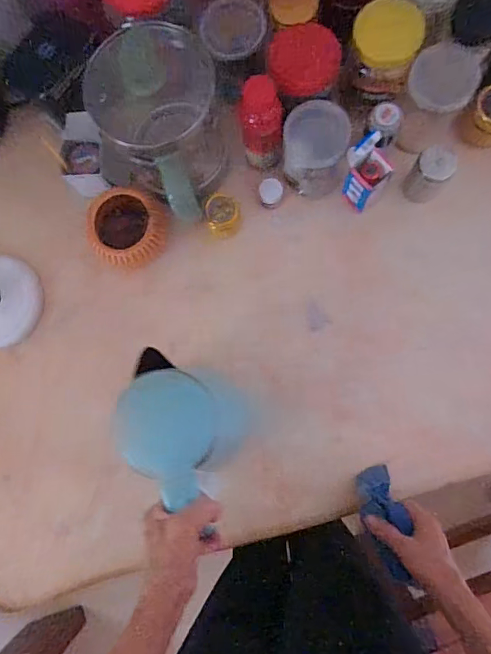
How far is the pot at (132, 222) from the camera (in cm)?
65.1
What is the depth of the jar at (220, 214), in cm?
63.9
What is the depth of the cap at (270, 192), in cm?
65.6
